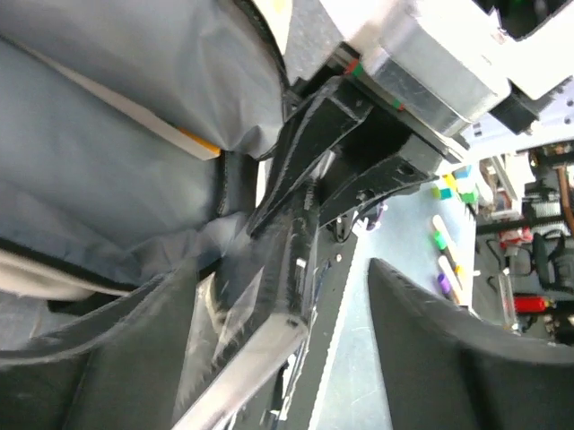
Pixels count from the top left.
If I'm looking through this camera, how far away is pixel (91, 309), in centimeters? 27.4 cm
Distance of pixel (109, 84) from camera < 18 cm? no
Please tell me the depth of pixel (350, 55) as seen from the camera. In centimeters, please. 17.2 cm
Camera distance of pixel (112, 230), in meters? 0.302 m
